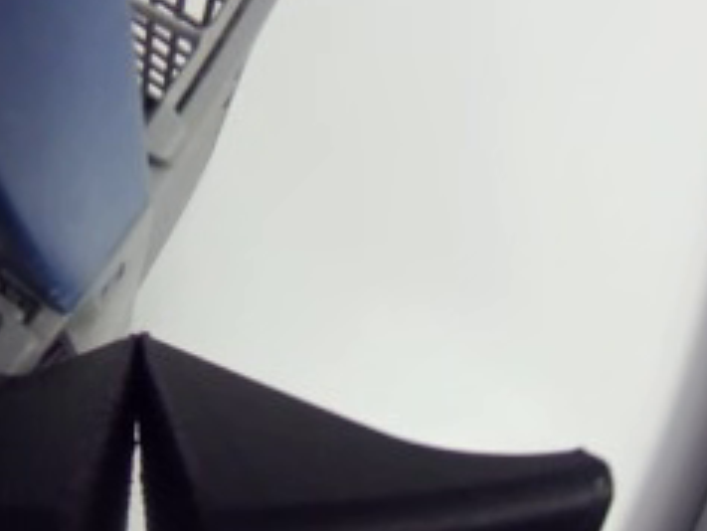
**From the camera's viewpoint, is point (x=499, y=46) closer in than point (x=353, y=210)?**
no

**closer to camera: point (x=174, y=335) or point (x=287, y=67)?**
point (x=174, y=335)

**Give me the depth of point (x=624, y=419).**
around 24.0 centimeters

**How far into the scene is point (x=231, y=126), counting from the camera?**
around 21.5 centimeters

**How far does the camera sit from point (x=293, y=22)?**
around 23.3 centimeters

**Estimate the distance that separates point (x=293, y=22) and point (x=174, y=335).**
around 11.9 centimeters

